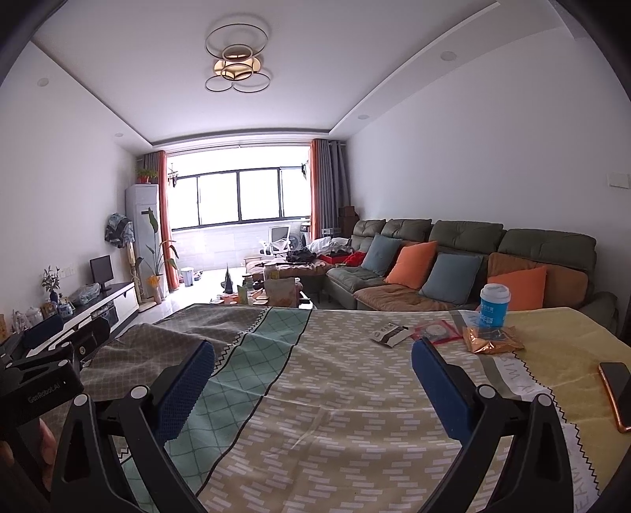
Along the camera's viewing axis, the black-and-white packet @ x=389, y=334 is 0.36 m out.
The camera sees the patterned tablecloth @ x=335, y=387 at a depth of 0.26 m.
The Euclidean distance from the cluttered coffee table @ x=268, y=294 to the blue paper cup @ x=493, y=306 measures 1.08 m.
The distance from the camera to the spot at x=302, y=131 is 3.27 m.
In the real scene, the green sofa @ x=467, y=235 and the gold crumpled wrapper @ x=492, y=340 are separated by 1.47 m, point to point.
